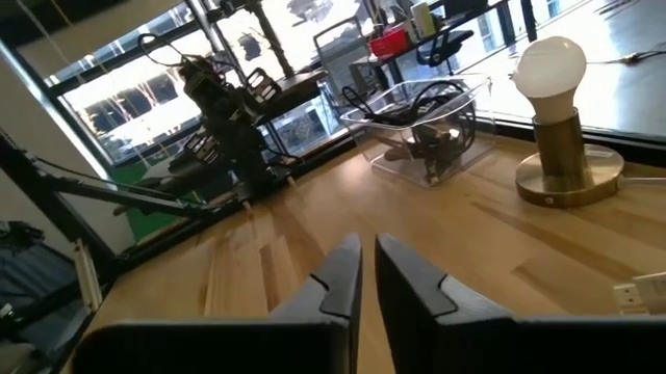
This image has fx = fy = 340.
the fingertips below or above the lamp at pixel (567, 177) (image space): below
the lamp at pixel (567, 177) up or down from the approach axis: down
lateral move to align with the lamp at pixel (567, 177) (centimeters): 22 right
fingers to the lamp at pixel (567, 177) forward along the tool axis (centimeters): 22
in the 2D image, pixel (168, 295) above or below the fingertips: below
